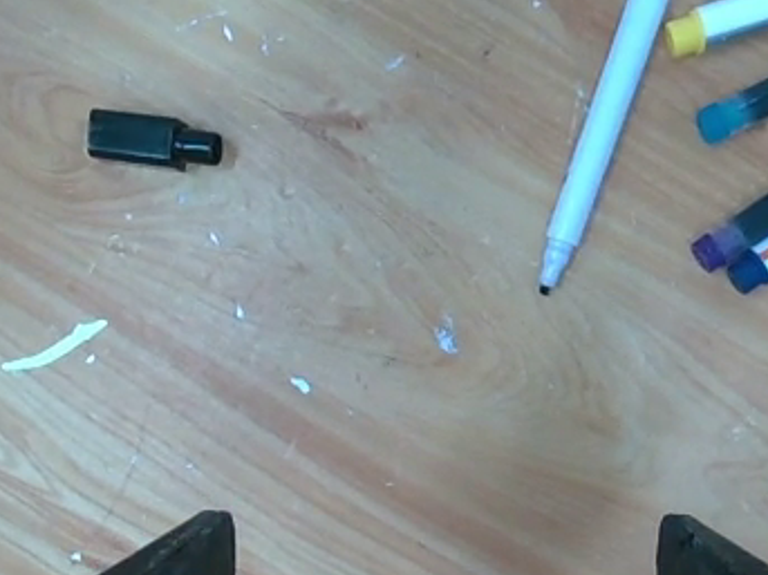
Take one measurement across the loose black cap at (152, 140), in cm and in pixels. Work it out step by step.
Physical size ≈ 3.5 cm
Edge pixels: (89, 133), (222, 148)
Size in the image = √((222 − 89)² + (148 − 133)²) = 134 px
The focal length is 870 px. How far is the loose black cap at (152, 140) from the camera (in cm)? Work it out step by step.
Distance = focal length × physical size / size in the image = 870 × 3.5 / 134 = 22.7 cm
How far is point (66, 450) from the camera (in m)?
0.252
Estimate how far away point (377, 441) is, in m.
0.246
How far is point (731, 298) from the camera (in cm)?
23.5
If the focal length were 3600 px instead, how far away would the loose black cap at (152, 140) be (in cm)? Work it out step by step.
Distance = focal length × physical size / size in the image = 3600 × 3.5 / 134 = 94.0 cm
